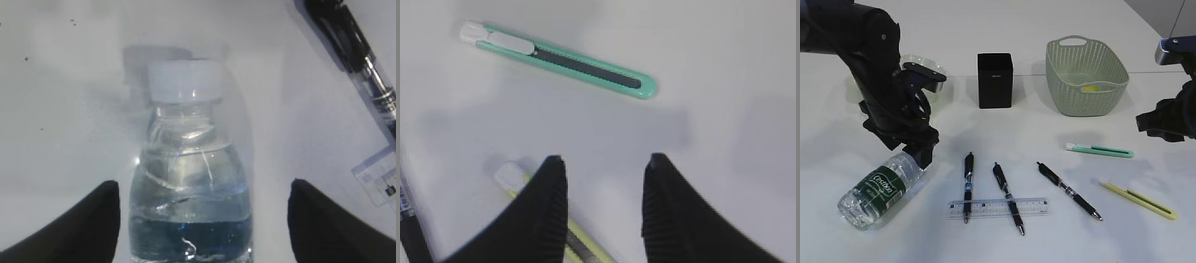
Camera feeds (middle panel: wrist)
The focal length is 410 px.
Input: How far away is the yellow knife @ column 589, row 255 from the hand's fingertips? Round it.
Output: approx. 13 cm
